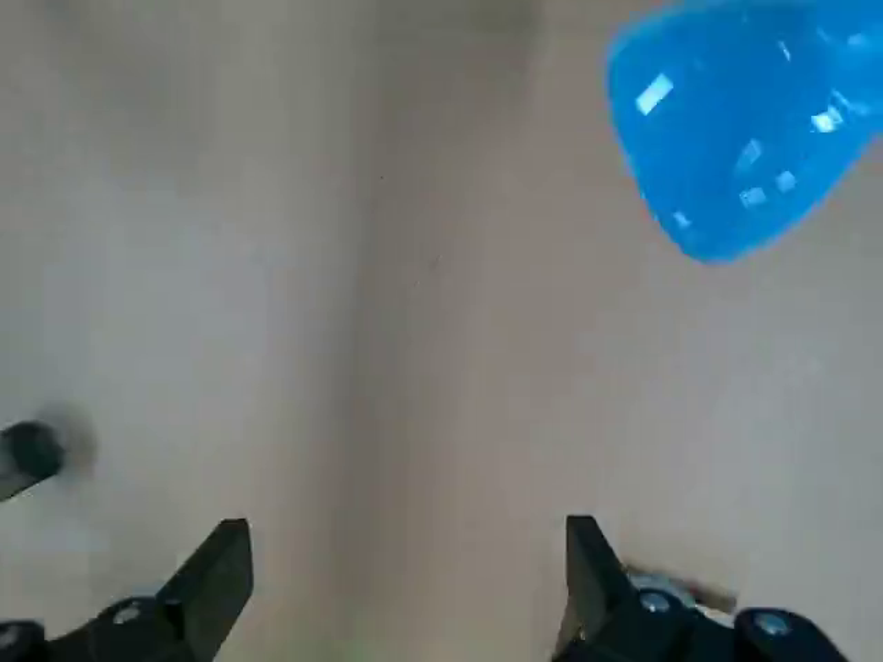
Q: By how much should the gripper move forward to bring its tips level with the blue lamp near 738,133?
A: Roughly 53 millimeters
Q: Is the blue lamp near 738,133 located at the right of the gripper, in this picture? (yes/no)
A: Yes
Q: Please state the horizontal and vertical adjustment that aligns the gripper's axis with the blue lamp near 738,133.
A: Right 116 millimeters, then up 123 millimeters
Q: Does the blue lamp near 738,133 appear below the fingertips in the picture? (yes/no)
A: No
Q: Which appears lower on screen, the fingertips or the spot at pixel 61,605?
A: The spot at pixel 61,605
